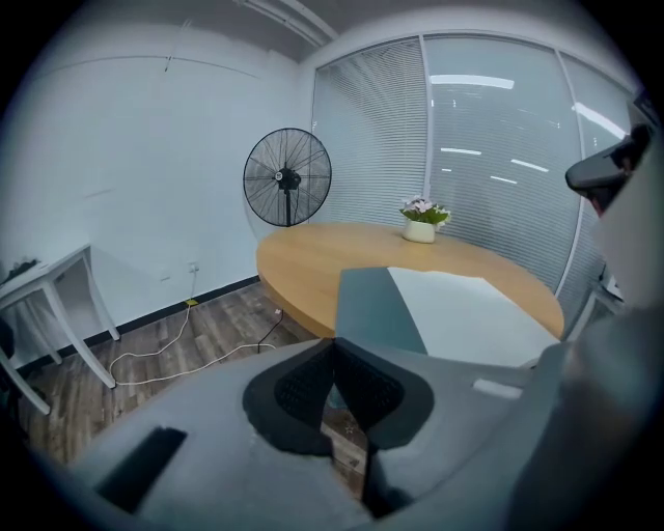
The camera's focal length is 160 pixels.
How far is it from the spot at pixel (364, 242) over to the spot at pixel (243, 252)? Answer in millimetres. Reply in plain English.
1306 mm
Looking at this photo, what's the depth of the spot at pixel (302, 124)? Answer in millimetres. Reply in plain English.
It's roughly 1309 mm from the lens.
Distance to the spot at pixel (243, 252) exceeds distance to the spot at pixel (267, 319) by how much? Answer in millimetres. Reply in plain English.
Depth difference is 273 mm.
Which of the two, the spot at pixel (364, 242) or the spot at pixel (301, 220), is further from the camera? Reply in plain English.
Probably the spot at pixel (301, 220).
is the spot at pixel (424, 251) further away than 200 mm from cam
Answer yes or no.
yes
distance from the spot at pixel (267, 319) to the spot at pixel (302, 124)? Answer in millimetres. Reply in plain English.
approx 1893 mm
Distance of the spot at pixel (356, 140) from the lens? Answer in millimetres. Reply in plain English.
Roughly 1065 mm from the viewpoint.
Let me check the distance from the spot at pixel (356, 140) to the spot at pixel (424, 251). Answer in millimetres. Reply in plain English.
roughly 1144 mm
